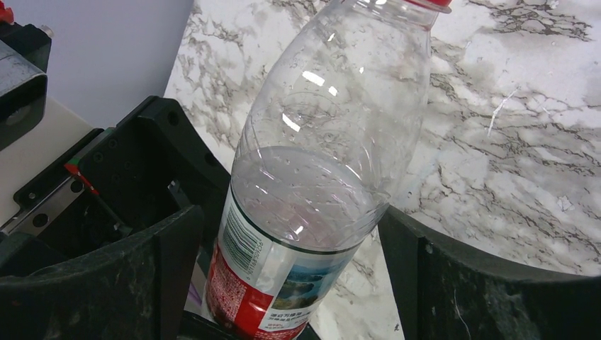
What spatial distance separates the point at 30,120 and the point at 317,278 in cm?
13.4

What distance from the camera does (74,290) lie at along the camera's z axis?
6.5cm

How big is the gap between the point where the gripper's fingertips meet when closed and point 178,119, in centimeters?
8.4

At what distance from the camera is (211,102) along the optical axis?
516mm

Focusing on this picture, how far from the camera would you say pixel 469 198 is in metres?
0.262

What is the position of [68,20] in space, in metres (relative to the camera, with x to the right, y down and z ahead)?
(-0.385, -0.249, 0.498)

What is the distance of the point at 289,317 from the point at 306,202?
6.5 centimetres

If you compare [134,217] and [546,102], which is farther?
[546,102]

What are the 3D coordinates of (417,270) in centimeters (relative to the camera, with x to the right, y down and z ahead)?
(3.8, 3.3, 10.1)

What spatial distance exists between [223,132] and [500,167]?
1.258 feet

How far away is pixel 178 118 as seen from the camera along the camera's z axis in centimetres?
17.5

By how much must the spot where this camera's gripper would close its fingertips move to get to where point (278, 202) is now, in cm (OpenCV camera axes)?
(-0.2, -0.8, -4.0)

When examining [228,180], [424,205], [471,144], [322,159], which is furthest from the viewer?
[424,205]

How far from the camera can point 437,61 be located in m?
0.279

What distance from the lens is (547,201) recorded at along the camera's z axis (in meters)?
0.228

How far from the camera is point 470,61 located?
262mm

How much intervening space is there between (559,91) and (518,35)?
5.4 centimetres

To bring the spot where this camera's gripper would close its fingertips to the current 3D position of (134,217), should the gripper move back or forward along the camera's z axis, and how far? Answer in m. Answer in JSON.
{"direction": "forward", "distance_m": 0.020}

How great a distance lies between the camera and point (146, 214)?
0.178 m

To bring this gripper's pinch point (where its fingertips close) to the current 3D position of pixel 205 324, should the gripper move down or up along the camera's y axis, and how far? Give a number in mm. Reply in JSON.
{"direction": "down", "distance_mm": 56}

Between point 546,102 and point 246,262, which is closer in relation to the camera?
point 246,262

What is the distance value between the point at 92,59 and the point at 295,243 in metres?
0.628

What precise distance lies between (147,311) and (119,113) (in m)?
0.671

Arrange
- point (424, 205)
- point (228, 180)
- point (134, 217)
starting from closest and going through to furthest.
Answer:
point (134, 217), point (228, 180), point (424, 205)

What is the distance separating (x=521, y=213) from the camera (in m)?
0.239

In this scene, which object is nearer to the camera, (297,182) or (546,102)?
(297,182)

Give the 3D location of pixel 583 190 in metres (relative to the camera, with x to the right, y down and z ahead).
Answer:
(0.199, 0.013, 0.215)
